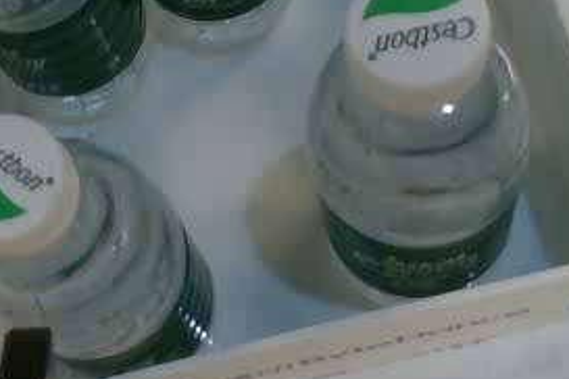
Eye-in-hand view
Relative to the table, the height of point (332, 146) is 5.8 in.
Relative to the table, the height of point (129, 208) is 5.7 in.
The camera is 18.3 in above the table.
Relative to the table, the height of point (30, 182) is 7.5 in.
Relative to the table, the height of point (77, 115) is 0.6 in.
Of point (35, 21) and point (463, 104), point (463, 104) is higher.
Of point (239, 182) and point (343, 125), point (343, 125) is higher.
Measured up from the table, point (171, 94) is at 0.0 in.
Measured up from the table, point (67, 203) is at 7.3 in.
